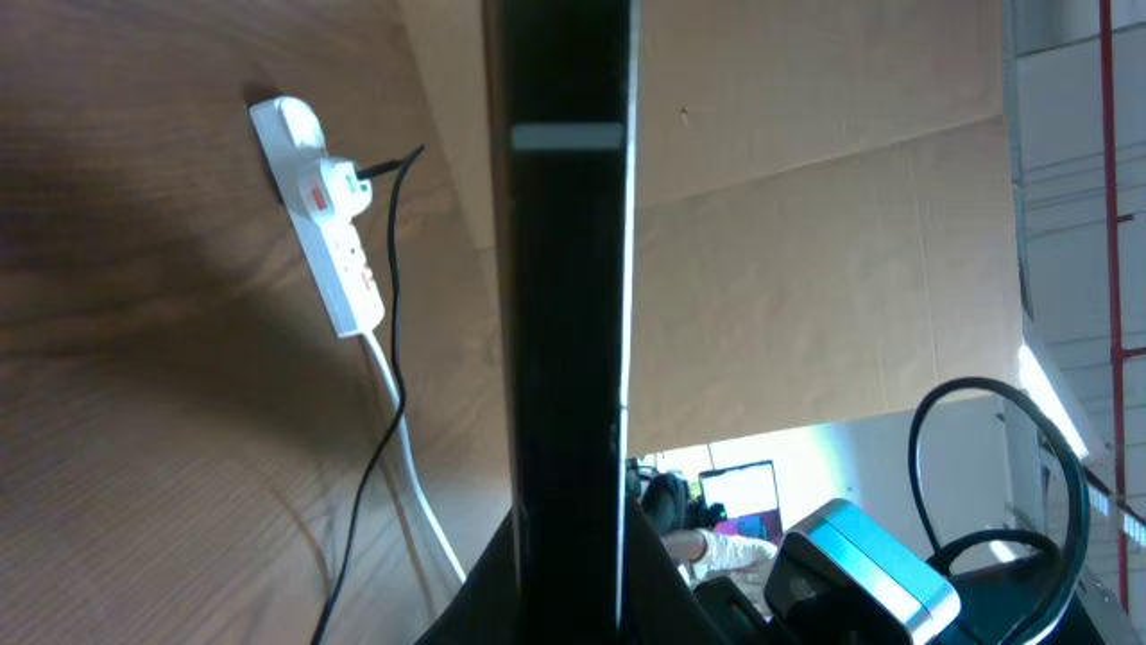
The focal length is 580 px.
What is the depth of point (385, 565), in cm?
52.0
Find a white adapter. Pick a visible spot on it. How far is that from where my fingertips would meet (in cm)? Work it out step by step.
Where the fingertips would meet: pixel (571, 529), depth ~ 9.5 cm
White adapter: pixel (324, 190), depth ~ 46.7 cm
Ahead = object depth - fingertip depth = 46.7 - 9.5 = 37.2 cm
Right of the fingertips ~ -20.3 cm
Down from the fingertips ~ -14.1 cm
Straight-line distance = sqrt(ahead**2 + right**2 + down**2) = sqrt(37.2**2 + (-20.3)**2 + (-14.1)**2) = 44.7 cm
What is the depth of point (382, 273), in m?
0.630
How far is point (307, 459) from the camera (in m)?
0.447
